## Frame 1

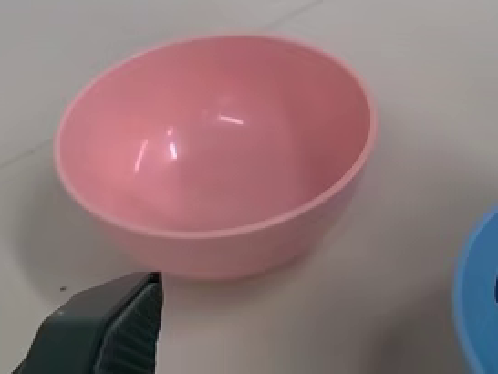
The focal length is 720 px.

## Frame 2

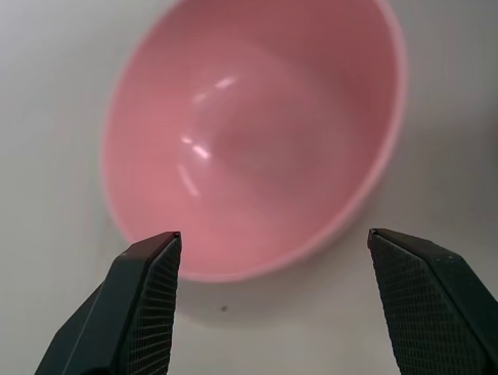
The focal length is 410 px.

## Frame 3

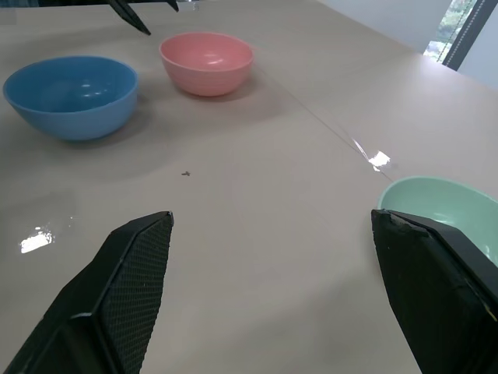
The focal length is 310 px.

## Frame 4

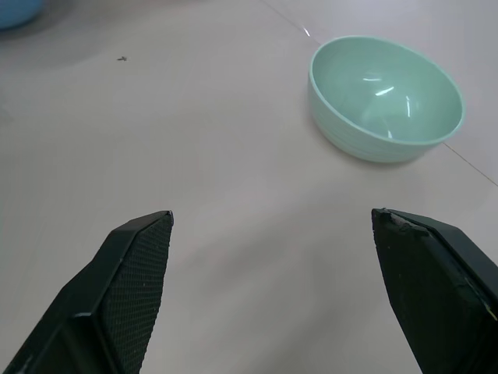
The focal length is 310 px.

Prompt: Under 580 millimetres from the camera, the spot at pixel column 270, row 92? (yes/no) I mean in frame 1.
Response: yes

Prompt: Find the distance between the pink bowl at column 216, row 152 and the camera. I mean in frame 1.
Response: 358 millimetres

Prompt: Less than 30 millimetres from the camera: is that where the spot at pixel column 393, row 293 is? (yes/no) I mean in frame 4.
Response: no

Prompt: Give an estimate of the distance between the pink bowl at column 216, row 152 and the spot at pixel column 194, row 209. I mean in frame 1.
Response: 38 millimetres

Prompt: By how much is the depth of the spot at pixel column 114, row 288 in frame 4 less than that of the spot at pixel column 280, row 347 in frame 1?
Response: 217 millimetres

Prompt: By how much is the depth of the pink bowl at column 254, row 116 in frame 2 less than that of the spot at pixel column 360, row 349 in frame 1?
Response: 54 millimetres

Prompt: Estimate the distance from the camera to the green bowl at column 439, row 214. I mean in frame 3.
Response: 293 millimetres

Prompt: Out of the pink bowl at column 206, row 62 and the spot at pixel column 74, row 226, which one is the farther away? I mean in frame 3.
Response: the pink bowl at column 206, row 62

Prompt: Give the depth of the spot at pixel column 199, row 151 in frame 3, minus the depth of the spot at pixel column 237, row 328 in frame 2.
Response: 165 millimetres

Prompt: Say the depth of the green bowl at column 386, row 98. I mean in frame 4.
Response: 314 millimetres

